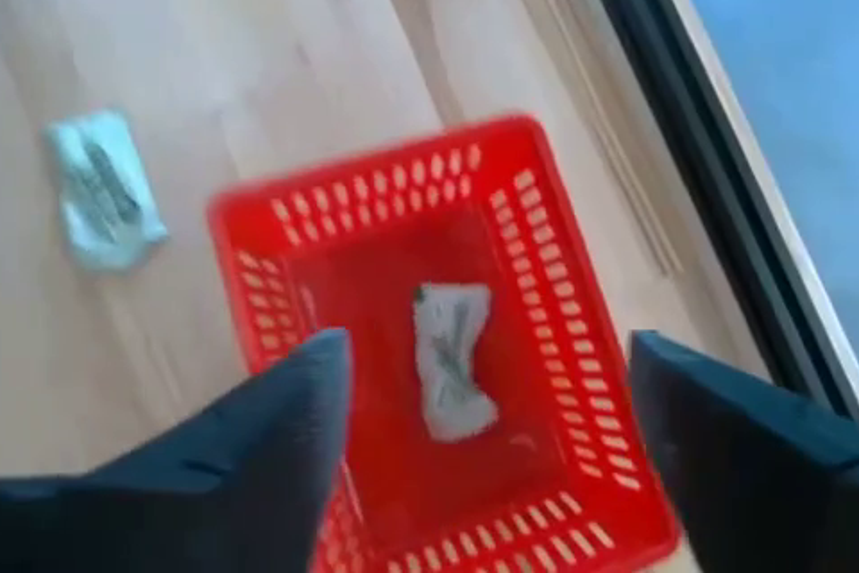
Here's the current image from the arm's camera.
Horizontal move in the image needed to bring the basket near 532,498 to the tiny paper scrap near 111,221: left.
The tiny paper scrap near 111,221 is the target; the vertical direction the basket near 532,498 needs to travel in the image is up.
